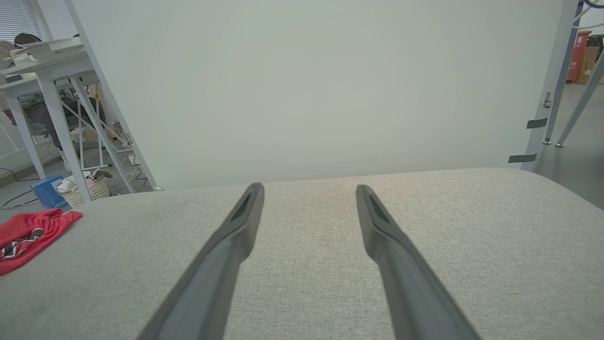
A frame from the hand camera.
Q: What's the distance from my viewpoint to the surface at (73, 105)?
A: 198.5 cm
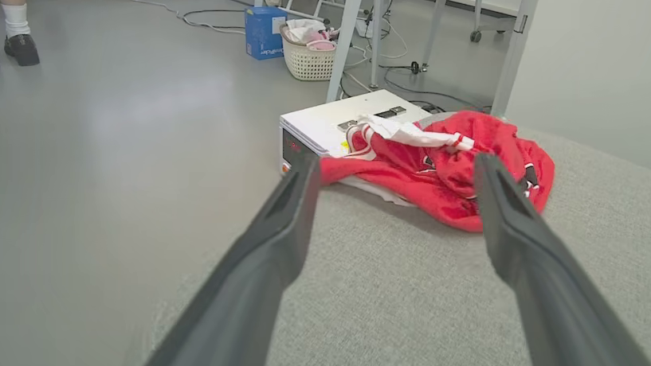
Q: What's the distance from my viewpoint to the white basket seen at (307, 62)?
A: 141.1 cm
